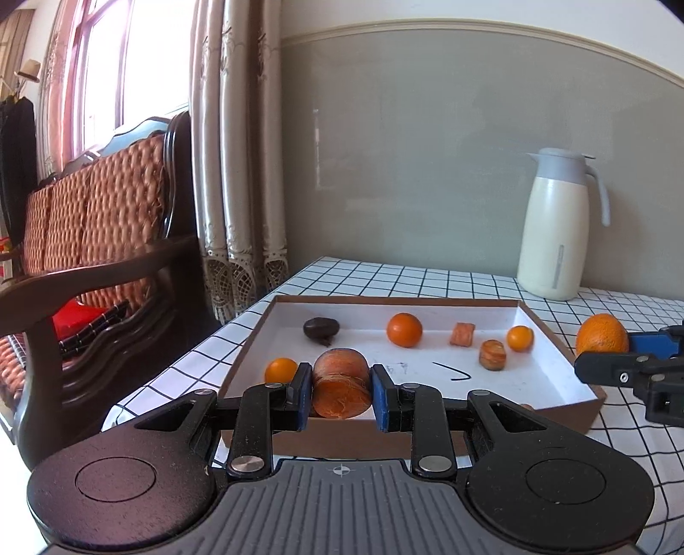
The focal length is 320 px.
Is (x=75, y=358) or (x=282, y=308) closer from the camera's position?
(x=282, y=308)

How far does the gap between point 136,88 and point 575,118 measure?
1531 millimetres

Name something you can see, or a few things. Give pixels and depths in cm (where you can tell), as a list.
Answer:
- shallow box (555,384): 28.3 cm
- checked tablecloth (619,448)

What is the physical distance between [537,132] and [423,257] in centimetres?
38.3

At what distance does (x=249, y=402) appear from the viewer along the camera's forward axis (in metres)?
0.090

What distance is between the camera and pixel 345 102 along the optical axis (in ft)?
2.048

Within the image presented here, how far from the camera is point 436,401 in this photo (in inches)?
3.56

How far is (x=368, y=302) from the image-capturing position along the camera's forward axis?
0.408 metres

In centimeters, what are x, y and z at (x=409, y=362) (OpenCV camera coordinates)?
(7.6, 7.6, 34.8)

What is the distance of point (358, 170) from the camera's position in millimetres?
674

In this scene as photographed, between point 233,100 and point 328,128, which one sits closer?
point 233,100

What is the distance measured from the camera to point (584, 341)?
0.494 ft

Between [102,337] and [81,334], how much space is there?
0.267 ft

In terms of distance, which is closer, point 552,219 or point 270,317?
point 270,317

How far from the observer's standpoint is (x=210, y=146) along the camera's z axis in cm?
59.5

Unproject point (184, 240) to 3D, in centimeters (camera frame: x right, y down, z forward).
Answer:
(-37.4, -12.8, 69.1)

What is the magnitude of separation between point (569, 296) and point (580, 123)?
1.232 feet

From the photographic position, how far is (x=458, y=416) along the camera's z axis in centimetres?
9.1
